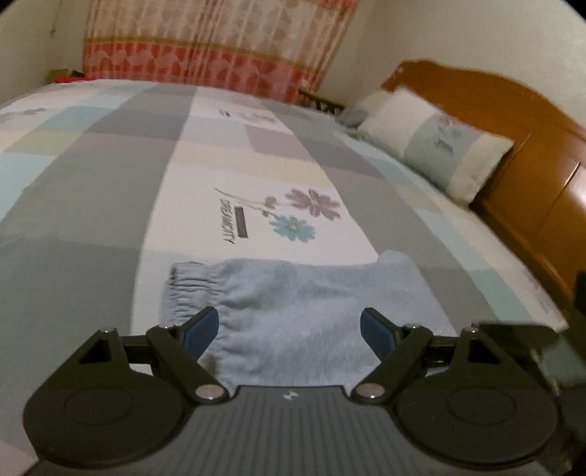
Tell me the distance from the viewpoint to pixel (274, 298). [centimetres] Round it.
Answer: 25
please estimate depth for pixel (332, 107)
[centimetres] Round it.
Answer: 173
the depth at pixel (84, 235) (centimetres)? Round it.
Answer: 25
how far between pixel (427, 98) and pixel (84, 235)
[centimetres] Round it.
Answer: 160
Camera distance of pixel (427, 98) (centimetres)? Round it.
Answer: 122
